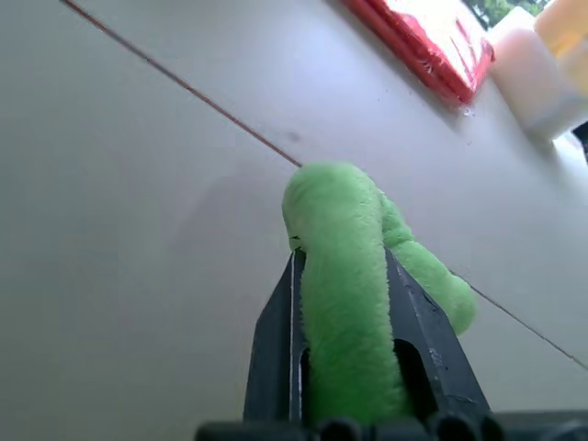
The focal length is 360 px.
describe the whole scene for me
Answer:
A dark gripper is holding a fuzzy green plush item over a pale grey surface with a thin reddish-brown line running across it. A shiny red package and a white and yellow object sit toward the top right, with a bit of greenery visible in the corner.
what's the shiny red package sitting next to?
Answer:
It's next to a white and yellow object at the upper right.
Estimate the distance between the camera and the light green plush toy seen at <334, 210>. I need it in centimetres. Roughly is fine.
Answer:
8 cm.
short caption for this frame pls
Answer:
Gripper holding a green plush
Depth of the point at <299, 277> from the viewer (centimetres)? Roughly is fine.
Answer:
7 cm.
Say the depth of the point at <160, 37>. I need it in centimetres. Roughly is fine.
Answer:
17 cm.
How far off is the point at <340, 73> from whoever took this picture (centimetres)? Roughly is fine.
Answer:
25 cm.
